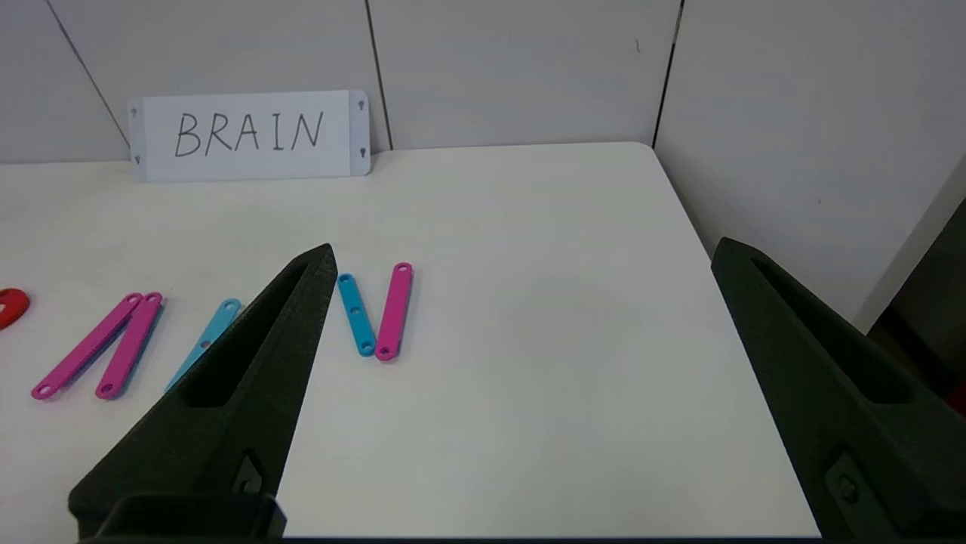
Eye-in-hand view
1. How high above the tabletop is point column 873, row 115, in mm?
168 mm
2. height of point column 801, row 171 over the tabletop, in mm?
93 mm
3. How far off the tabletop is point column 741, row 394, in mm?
0 mm
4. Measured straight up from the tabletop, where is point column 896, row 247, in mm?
87 mm
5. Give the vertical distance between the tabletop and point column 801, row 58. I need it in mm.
183 mm
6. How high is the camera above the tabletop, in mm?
353 mm
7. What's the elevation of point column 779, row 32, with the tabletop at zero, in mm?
195 mm
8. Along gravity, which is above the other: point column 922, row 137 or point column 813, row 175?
point column 922, row 137
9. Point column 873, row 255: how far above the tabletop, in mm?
70 mm
